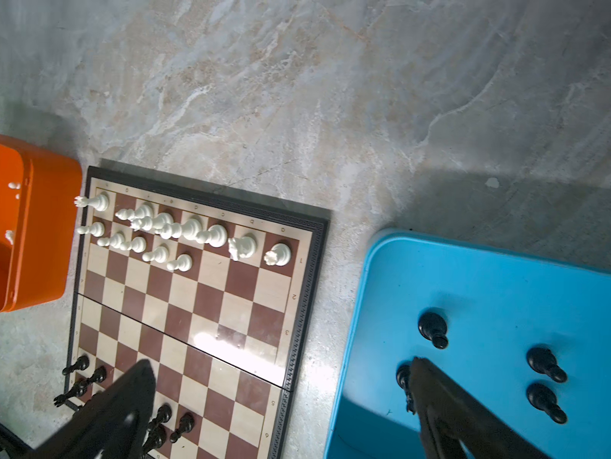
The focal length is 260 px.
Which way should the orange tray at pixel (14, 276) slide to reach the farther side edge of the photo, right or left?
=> Right
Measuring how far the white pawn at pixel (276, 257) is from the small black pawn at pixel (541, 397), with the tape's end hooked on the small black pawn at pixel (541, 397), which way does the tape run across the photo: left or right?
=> Left
